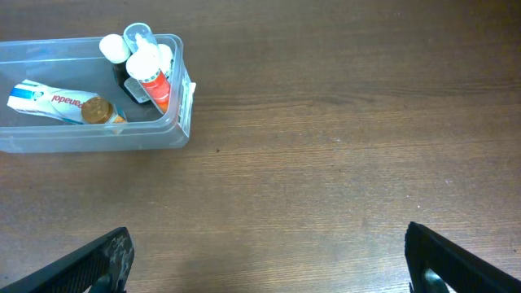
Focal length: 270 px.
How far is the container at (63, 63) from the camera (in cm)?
37.3
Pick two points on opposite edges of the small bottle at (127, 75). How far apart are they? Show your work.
Real span ≈ 10.7 cm
Edge pixels: (107, 35), (142, 103)
Span in pixels = sqrt((142 - 107)^2 + (103 - 35)^2) = 76 px
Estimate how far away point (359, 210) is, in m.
0.349
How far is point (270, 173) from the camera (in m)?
0.373
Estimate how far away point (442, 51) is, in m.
0.430
